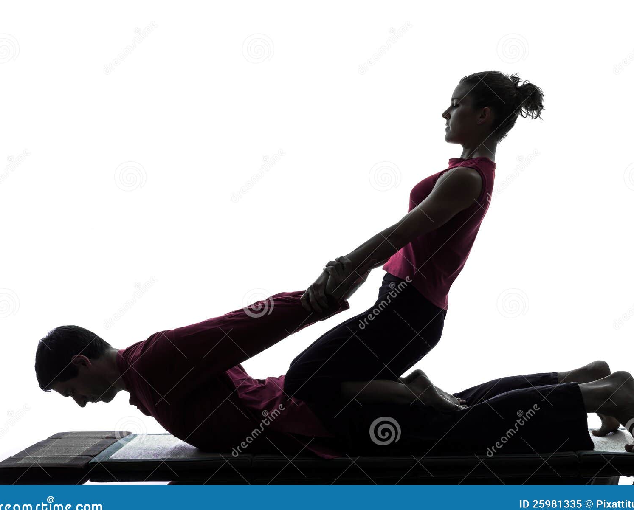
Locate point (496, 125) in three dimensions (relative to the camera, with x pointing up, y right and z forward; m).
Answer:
(0.39, 0.54, 2.01)

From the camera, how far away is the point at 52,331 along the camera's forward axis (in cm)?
201

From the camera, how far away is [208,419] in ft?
6.40

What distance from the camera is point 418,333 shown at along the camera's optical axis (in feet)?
6.31

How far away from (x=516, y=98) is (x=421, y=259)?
574mm

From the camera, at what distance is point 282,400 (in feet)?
6.47

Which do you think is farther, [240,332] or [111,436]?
[111,436]

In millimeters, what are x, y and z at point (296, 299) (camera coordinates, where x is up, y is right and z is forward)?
(-127, -58, 1921)

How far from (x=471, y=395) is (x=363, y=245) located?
28.7 inches

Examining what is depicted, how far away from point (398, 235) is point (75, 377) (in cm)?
103

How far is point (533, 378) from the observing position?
2.19 meters

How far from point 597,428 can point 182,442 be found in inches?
52.9

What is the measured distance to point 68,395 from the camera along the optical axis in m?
2.03

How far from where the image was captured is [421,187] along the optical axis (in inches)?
77.1

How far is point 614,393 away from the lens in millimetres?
1875

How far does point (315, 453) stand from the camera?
6.16 ft

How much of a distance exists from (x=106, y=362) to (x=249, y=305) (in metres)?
0.46

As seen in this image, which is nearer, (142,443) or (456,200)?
(456,200)

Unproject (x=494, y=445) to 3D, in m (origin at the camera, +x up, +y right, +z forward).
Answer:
(-0.53, 0.50, 1.88)
